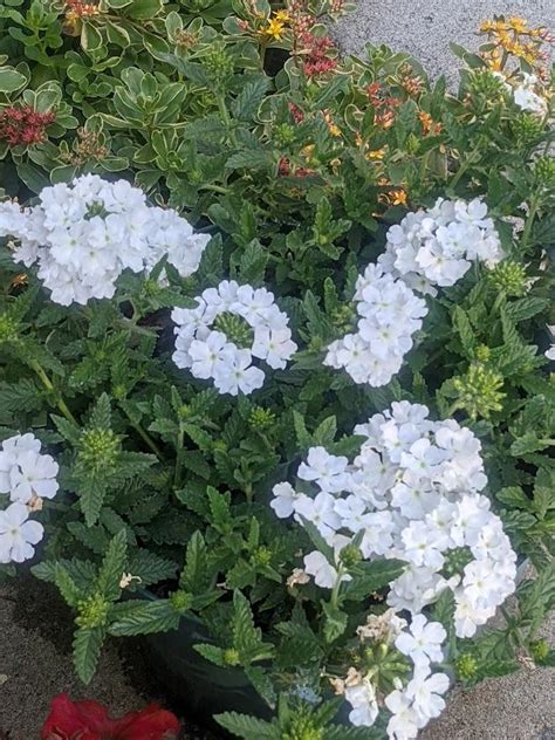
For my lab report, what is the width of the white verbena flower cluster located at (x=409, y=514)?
Approx. 117 millimeters.
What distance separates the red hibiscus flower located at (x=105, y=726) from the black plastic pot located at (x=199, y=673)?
Approx. 68 millimeters.
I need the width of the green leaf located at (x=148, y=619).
Approx. 19 millimeters.
